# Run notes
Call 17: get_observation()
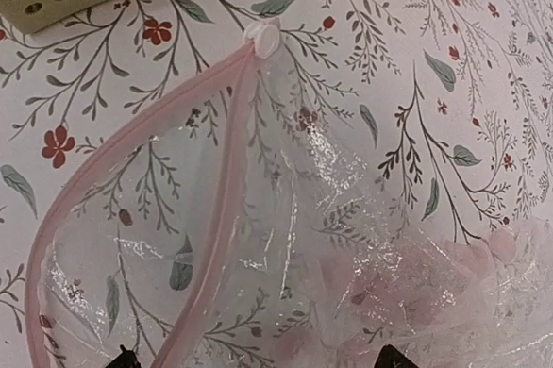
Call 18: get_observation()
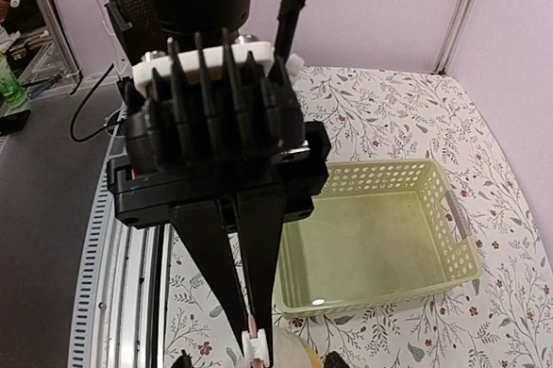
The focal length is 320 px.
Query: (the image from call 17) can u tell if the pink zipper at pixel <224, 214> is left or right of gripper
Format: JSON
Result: {"answer": "left"}
